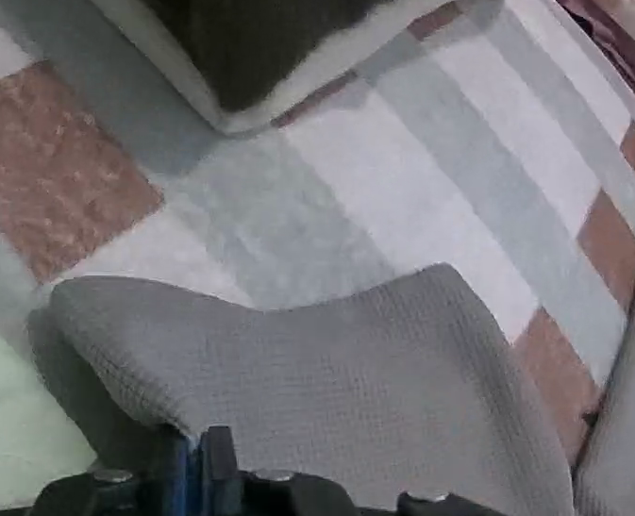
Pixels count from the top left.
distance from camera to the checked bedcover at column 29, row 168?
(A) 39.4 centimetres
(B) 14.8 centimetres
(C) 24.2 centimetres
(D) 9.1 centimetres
C

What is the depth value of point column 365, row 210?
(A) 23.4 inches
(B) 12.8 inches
B

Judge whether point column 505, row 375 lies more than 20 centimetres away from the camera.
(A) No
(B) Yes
B

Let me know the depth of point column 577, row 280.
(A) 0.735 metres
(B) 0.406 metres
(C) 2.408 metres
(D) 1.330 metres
B

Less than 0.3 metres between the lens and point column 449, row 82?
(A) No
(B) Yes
A

